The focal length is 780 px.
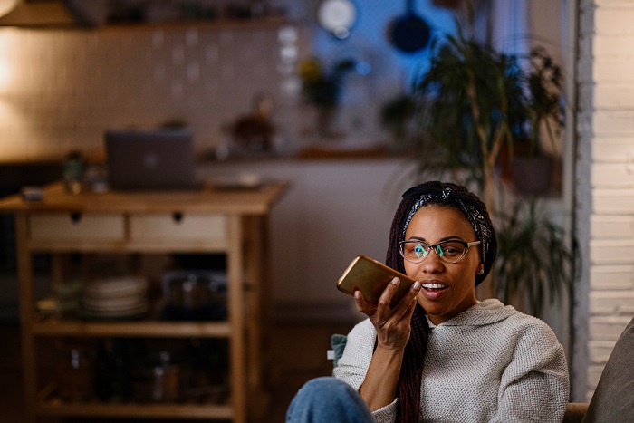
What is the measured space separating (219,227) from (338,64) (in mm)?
2798

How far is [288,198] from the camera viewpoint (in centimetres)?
479

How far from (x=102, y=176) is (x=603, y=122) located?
2197mm

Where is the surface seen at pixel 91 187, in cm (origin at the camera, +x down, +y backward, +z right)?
(-11, -359, -104)

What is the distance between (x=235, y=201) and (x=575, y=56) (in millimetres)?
1359

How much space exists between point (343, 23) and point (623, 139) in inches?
135

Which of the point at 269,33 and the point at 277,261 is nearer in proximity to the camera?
the point at 277,261

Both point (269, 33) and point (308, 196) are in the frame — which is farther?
point (269, 33)

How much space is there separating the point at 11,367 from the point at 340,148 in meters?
2.65

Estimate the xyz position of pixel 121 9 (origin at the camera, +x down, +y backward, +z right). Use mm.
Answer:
(-1465, -5629, -1416)

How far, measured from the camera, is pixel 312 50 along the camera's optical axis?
5.68m

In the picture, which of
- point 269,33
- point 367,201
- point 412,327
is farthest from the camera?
point 269,33

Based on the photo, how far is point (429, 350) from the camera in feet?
5.19

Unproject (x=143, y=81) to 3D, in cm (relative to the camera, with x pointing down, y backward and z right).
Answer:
(-97, -580, -130)

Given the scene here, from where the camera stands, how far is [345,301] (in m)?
4.82

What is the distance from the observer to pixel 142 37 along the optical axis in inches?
227

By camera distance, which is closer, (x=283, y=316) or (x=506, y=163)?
(x=506, y=163)

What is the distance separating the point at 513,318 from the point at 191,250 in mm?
1733

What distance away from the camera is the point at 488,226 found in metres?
1.60

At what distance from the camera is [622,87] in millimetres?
2422

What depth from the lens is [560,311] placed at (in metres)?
2.83

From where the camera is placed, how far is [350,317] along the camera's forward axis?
15.8ft

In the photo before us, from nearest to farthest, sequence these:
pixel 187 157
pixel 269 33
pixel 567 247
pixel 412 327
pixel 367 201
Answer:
pixel 412 327 < pixel 567 247 < pixel 187 157 < pixel 367 201 < pixel 269 33
